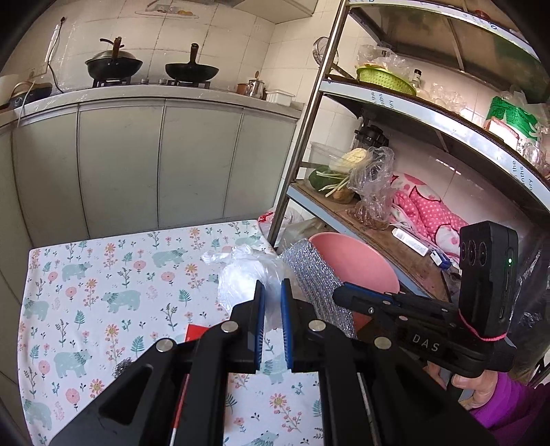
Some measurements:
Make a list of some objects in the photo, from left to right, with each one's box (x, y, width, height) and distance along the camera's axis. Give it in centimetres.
silver scrubbing cloth: [112, 358, 20, 20], 15.9 cm
black wok: [165, 43, 54, 40], 79.3 cm
clear plastic bag: [201, 245, 92, 86], 12.8 cm
white box: [266, 90, 29, 17], 97.5 cm
clear plastic bag: [277, 218, 56, 35], 77.9 cm
pink plastic basin: [309, 232, 91, 98], 51.7 cm
clear plastic bag: [348, 146, 47, 84], 47.3 cm
green plastic basket: [357, 66, 60, 30], 44.4 cm
pink polka dot cloth: [391, 172, 77, 87], 64.0 cm
white box: [392, 228, 37, 28], 53.8 cm

